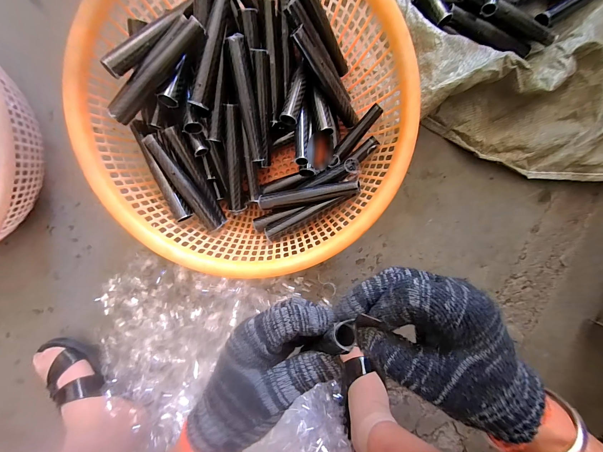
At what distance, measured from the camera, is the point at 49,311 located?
18.46 inches

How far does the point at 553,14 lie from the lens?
1.244 ft

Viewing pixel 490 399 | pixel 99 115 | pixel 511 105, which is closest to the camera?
pixel 490 399

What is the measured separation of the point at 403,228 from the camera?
47.0 centimetres

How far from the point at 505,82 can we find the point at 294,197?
0.350m

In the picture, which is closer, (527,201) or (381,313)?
(381,313)

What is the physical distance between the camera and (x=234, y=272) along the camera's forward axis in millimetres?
334

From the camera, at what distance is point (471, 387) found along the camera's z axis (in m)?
0.155

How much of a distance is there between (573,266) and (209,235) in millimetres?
649

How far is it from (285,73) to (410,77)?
0.549 feet

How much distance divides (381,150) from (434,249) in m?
0.225

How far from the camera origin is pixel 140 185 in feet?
1.199

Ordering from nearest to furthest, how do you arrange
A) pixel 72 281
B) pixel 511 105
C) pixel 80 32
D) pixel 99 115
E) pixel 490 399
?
pixel 490 399, pixel 80 32, pixel 99 115, pixel 511 105, pixel 72 281

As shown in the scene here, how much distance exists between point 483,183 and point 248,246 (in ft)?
1.345

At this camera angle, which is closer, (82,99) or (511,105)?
(82,99)

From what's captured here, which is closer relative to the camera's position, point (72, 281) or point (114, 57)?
point (114, 57)

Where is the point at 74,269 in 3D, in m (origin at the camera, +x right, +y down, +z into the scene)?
(-0.395, 0.075, 0.462)

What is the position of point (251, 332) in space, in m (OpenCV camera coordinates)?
(-0.037, 0.079, 0.197)

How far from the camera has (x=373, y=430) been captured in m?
0.341

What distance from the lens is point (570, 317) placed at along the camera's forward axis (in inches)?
19.82

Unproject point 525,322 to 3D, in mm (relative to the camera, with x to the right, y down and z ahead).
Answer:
(425, 184, 504)

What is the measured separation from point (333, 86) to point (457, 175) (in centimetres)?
25.8

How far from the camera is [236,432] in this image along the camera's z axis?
0.601 feet
